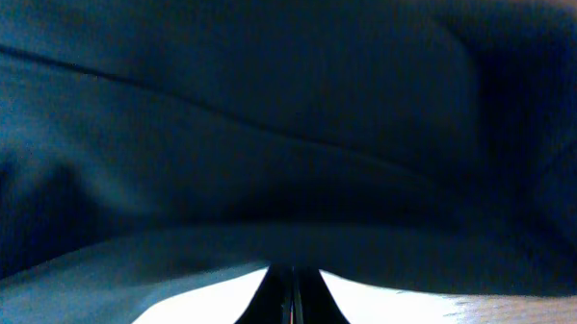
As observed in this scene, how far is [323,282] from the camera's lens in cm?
7.6

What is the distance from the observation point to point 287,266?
0.085 metres

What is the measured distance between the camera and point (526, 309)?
0.096 m

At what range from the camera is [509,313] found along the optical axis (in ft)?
0.324

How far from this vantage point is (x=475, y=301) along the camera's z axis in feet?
0.315

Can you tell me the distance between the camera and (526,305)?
0.311 ft

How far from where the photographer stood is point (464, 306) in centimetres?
9.8
